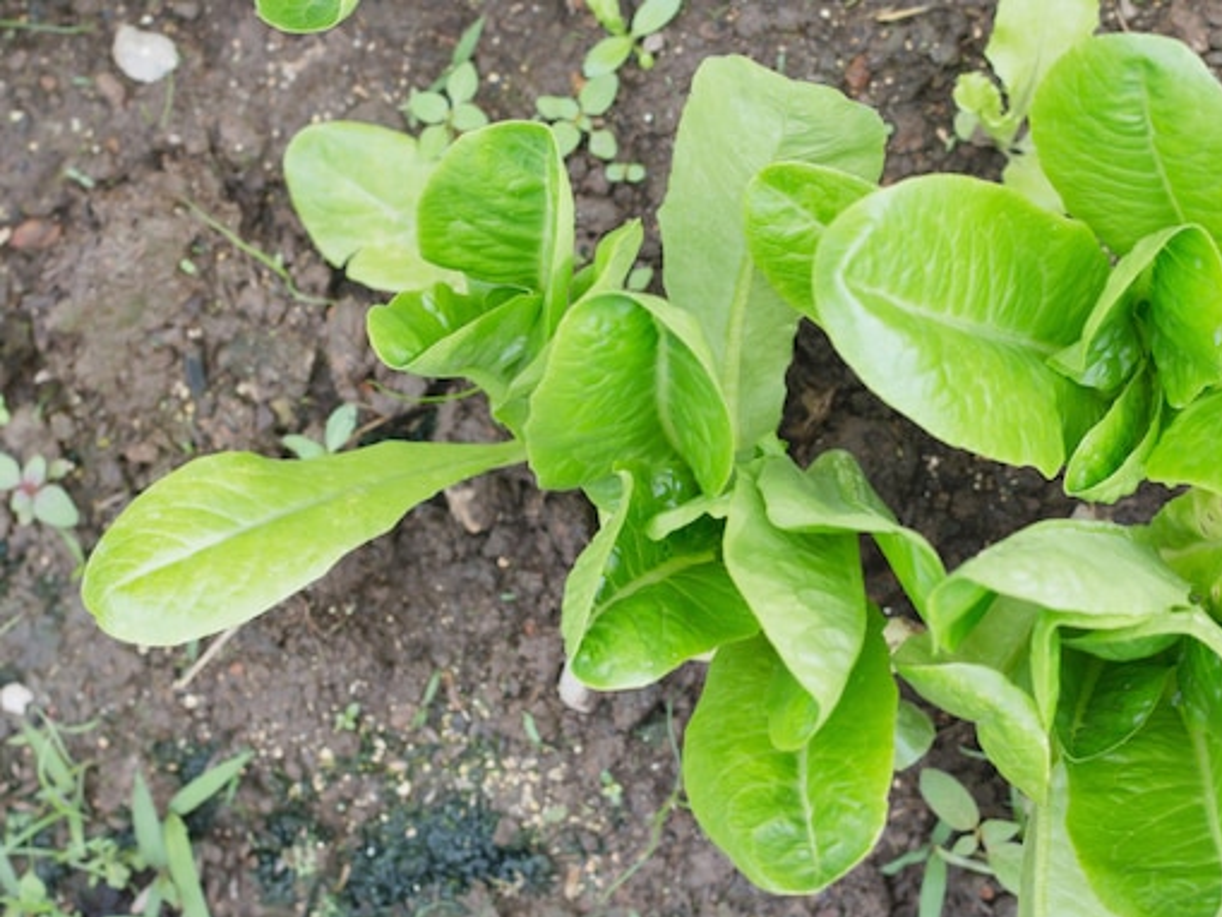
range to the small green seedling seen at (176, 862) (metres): 0.761
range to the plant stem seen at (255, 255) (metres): 0.768
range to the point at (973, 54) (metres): 0.745
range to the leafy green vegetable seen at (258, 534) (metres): 0.661
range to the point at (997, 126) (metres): 0.719
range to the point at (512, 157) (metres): 0.628
